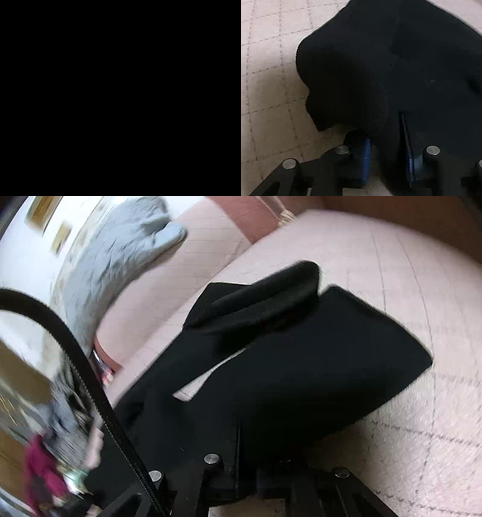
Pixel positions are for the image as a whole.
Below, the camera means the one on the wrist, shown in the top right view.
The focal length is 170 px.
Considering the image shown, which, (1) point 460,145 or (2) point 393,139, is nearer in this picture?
(2) point 393,139

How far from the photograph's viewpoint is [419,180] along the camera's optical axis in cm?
6.5

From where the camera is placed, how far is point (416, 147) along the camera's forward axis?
0.081 metres

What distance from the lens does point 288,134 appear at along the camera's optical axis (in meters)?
0.115

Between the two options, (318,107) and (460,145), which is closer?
(318,107)

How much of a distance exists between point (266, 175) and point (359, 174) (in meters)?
0.073

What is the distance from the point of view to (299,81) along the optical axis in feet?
0.439

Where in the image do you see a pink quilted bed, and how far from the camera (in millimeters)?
[247,67], 125 millimeters

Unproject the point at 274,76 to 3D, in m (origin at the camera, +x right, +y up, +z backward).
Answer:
(-0.072, 0.015, -0.129)

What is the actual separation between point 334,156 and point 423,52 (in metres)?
0.151

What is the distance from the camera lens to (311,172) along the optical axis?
0.242 ft

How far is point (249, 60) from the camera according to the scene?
12.8cm

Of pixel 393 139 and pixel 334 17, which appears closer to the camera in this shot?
pixel 393 139

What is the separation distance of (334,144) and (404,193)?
0.205 ft

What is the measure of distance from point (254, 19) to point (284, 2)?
0.140 ft

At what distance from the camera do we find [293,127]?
0.387 ft

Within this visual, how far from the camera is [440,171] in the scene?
0.062 meters

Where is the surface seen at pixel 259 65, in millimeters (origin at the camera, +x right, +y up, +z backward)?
(-90, 25, -129)
